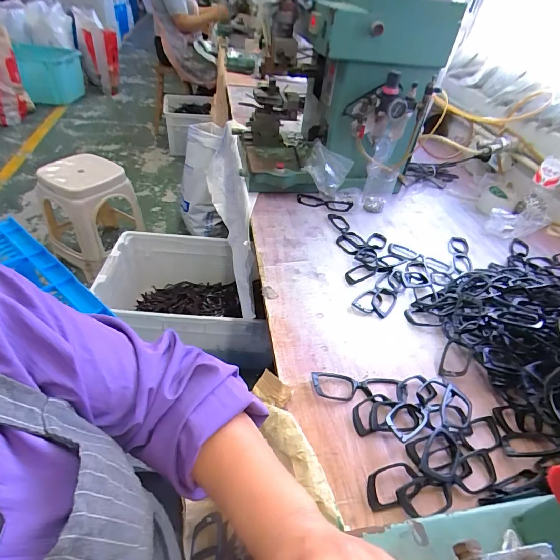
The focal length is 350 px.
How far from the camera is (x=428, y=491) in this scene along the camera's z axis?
420mm

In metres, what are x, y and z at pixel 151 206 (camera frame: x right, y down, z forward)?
(-0.773, -0.441, 2.089)

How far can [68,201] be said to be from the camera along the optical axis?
1.30 metres

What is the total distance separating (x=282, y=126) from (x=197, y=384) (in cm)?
112.6

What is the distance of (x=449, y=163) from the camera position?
1113mm

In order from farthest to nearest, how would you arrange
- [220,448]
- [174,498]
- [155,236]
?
[155,236] → [174,498] → [220,448]

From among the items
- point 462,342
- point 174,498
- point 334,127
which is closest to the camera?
point 174,498

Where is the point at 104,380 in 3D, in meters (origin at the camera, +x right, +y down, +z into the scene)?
(-0.132, 0.075, 0.262)

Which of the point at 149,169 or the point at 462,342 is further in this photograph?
the point at 149,169

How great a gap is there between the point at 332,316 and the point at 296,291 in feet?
0.28

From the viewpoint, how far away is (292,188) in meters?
0.89

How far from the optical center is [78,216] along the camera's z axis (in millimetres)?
1358

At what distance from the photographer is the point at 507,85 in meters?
1.10

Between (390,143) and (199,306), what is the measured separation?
0.89 meters

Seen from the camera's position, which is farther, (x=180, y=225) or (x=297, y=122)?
(x=180, y=225)

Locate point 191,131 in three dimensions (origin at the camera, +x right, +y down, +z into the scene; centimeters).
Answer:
(-40.2, -67.5, 158.4)

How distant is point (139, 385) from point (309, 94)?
95.3cm

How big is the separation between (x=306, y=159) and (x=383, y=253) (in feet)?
1.23

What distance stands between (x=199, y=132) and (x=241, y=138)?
68.5cm

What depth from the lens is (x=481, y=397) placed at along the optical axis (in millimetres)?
510

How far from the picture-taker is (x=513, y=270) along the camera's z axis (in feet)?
2.37

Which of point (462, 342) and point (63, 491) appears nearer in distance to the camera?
point (63, 491)

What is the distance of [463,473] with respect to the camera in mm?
429
